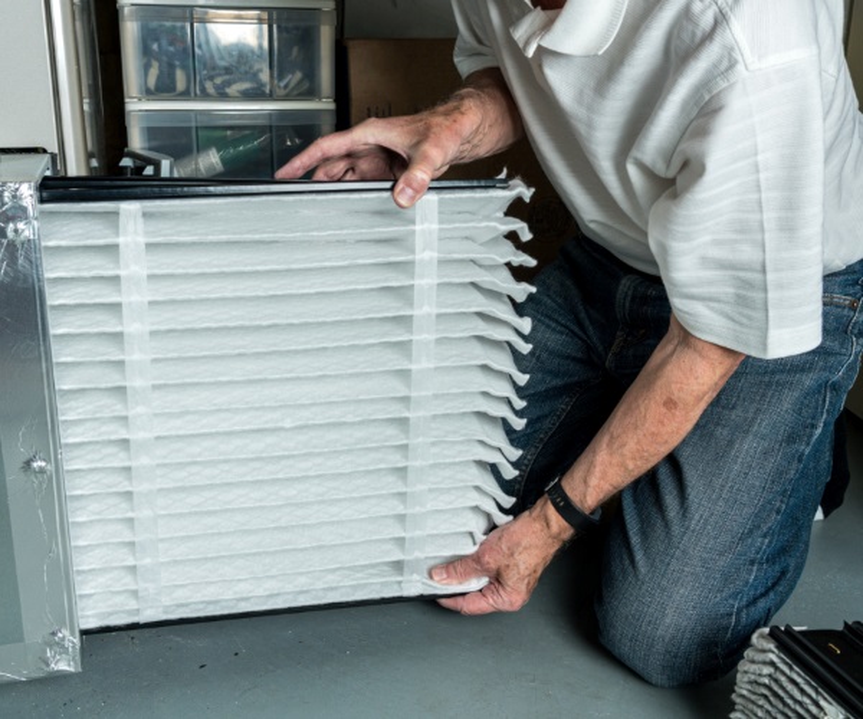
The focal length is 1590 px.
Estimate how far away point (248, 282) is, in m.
1.42
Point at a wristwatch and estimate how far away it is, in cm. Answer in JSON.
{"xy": [571, 509], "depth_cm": 162.3}
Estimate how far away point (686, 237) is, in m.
1.43
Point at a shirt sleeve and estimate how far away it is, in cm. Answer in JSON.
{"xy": [750, 216], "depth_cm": 141.6}
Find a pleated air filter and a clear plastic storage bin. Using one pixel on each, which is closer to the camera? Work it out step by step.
Pleated air filter: pixel (281, 394), depth ≈ 146.8 cm
Clear plastic storage bin: pixel (227, 138), depth ≈ 221.8 cm
Compare the depths: 146.8 < 221.8
Closer to the camera: pleated air filter
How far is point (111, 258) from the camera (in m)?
1.39
